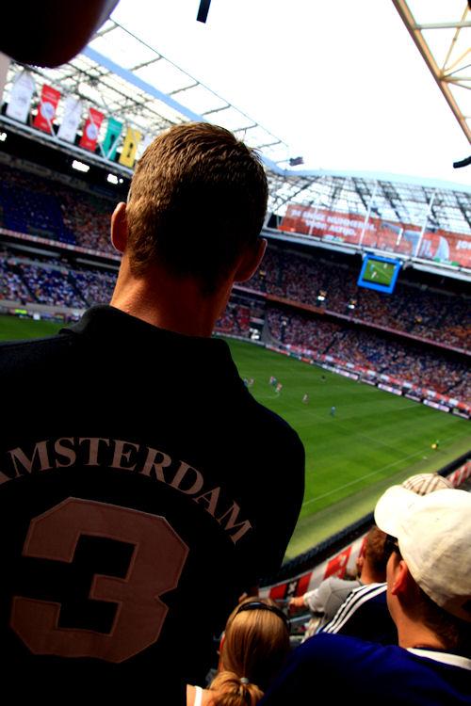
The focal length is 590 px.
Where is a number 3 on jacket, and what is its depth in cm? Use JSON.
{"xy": [118, 590], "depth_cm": 67.2}
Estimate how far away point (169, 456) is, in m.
0.67
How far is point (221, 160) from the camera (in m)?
0.70
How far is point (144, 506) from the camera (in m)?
0.66
